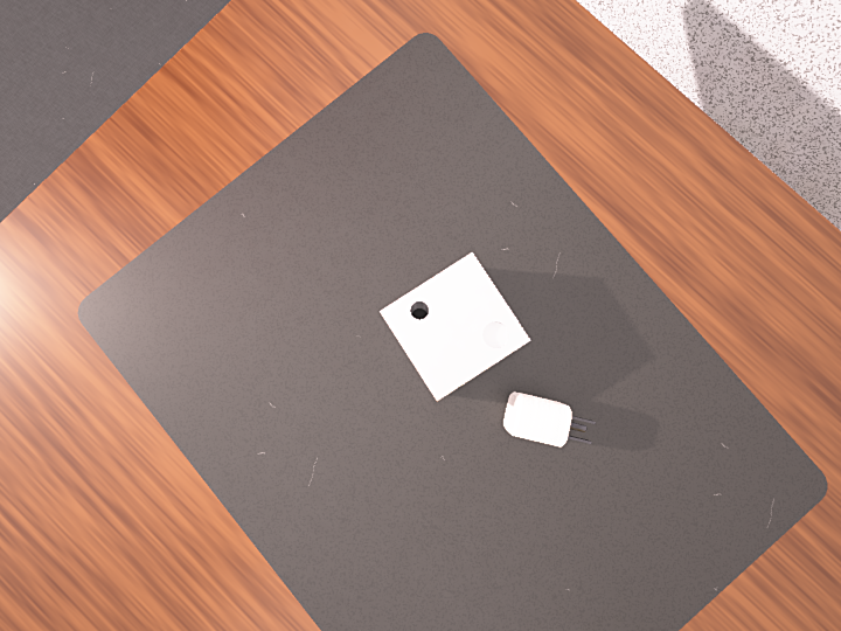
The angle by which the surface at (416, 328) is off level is 0°.
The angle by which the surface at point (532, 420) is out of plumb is 90°.
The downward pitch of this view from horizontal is 86°.
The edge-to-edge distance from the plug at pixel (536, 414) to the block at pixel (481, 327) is 1 inch.
